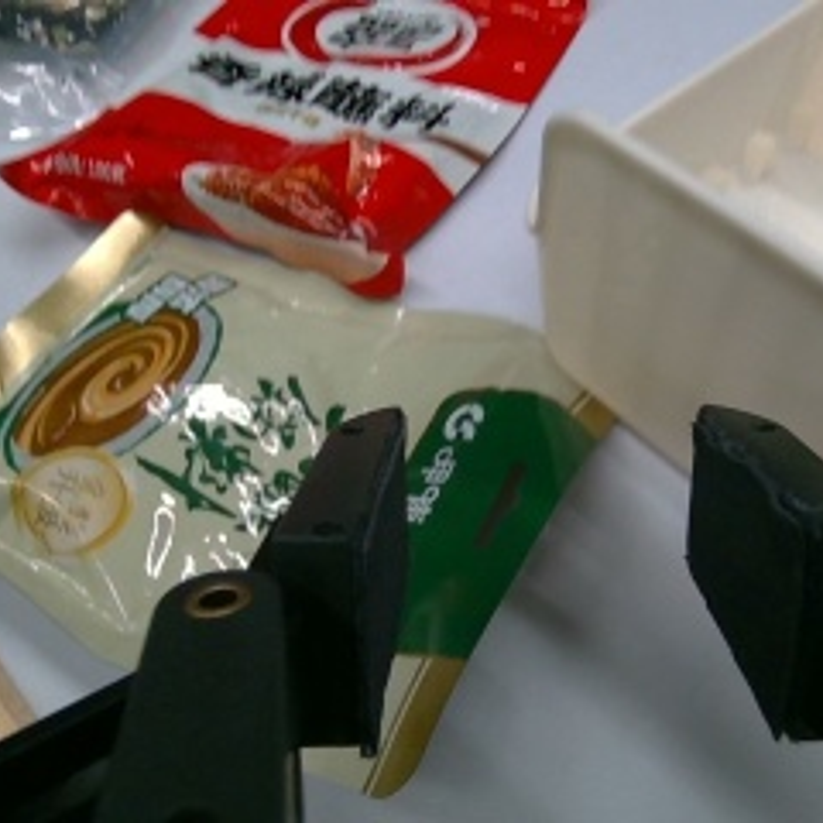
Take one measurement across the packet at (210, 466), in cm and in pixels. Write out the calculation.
Physical size ≈ 12.2 cm
Edges: (112, 660), (306, 277)
Size in pixels = √((306 - 112)² + (660 - 277)²) = 429 px
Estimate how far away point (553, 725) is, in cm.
16.4
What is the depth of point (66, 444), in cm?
19.0
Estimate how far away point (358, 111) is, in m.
0.28
